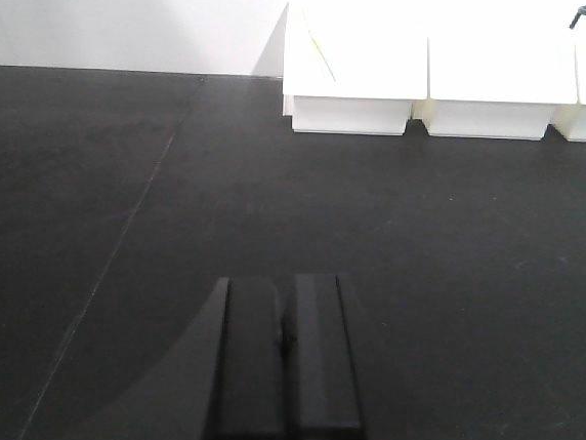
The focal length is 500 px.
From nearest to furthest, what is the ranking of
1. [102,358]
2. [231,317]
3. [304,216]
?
[231,317]
[102,358]
[304,216]

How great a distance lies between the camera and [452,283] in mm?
374

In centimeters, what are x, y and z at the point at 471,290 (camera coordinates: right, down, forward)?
(12.7, 5.0, 36.9)

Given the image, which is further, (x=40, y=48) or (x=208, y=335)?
(x=40, y=48)

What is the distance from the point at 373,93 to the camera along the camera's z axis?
53.8 centimetres

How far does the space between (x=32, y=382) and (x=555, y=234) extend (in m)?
0.400

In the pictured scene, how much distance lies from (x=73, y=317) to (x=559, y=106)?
0.553m

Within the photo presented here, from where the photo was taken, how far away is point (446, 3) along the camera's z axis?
0.700m

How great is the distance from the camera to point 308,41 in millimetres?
582

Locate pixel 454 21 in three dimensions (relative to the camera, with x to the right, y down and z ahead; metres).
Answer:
(0.228, -0.281, 0.708)

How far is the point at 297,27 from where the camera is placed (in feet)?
1.843

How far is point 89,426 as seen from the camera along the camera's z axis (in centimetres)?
6.8

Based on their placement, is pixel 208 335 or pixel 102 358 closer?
pixel 208 335

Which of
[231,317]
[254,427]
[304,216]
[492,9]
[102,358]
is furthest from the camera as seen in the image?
[492,9]

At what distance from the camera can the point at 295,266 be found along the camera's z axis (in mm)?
383

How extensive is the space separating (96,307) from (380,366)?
295mm

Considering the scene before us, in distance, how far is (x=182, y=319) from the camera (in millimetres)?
333

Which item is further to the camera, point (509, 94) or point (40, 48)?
point (40, 48)

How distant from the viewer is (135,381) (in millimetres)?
297

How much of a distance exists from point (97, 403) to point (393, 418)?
0.251m

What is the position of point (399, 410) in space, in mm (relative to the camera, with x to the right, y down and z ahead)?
(15, 27, 74)

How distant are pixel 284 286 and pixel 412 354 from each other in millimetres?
98

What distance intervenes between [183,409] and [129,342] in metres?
0.265
